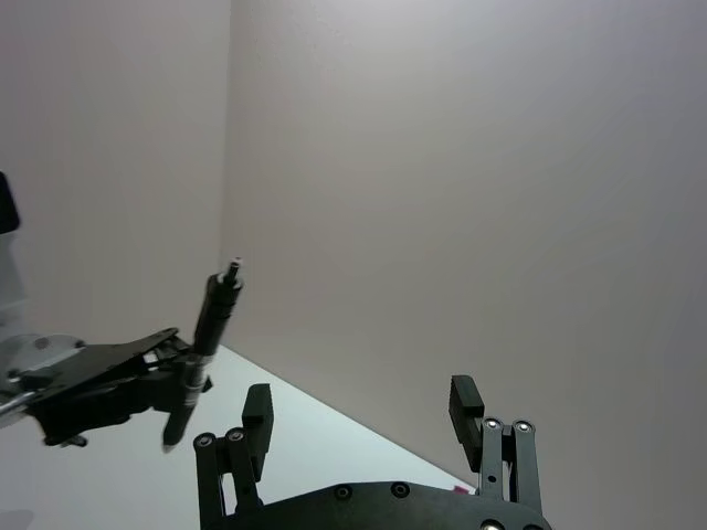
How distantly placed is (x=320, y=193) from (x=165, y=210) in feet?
1.043

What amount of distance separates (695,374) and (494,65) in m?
0.390

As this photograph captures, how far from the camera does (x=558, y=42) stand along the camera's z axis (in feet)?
1.524

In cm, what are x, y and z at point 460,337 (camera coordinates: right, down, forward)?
(14.6, 9.6, 58.1)

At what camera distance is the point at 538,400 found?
1.684 ft

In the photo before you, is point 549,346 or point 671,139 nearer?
point 671,139

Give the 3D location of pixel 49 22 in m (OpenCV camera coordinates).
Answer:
(-0.444, -0.358, 0.635)

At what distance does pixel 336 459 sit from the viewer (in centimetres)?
61.3

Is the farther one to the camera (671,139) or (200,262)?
(200,262)

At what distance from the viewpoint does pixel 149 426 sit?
2.181 ft

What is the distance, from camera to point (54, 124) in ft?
2.197

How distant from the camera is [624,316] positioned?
44.4 centimetres

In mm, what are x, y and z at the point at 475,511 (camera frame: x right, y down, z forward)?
(28, 55, 96)

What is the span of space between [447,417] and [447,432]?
0.066ft

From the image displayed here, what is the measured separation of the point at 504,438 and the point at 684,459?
41.0 cm

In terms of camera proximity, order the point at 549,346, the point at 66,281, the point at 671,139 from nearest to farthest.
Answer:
the point at 671,139
the point at 549,346
the point at 66,281

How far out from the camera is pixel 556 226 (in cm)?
48.5

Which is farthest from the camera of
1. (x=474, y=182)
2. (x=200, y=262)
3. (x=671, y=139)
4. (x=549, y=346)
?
(x=200, y=262)

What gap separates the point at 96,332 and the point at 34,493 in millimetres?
300

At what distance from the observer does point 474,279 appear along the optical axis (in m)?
0.560

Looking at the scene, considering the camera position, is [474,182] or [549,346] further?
[474,182]

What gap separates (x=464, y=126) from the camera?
1.808 feet

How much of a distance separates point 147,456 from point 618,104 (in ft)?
2.379
